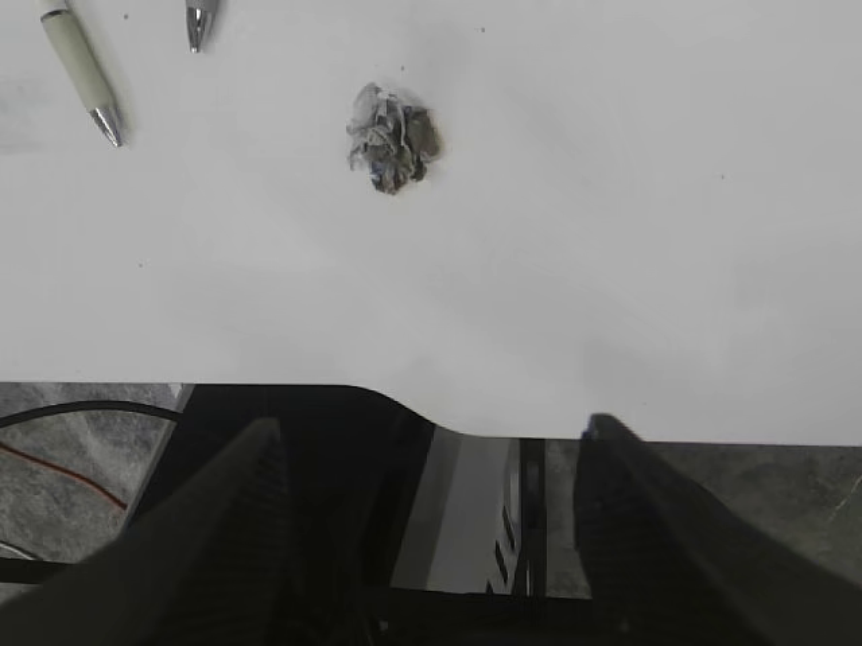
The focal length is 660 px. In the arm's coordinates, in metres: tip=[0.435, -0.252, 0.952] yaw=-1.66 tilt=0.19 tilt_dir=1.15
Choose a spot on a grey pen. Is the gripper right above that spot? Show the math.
Grey pen: pixel (61, 26)
Where the gripper would land: (491, 220)
Error right in the picture: about -0.174 m
Error up in the picture: about 0.073 m
Picture right, in the arm's axes = (cos(yaw), sin(yaw)) = (cos(-1.66), sin(-1.66)) = (-0.089, -0.996)
Picture up, in the arm's axes = (-sin(yaw), cos(yaw)) = (0.996, -0.089)
Move = error right * picture right + error up * picture up = -0.174 * (-0.089, -0.996) + 0.073 * (0.996, -0.089) = (0.088, 0.167) m
Goal = tip + move = (0.435, -0.252) + (0.088, 0.167) = (0.523, -0.085) m
Length of the move = sqrt(0.088^2 + 0.167^2) = 0.189 m
Lined up (within 0.02 m)? 0.189 >= 0.02, so no
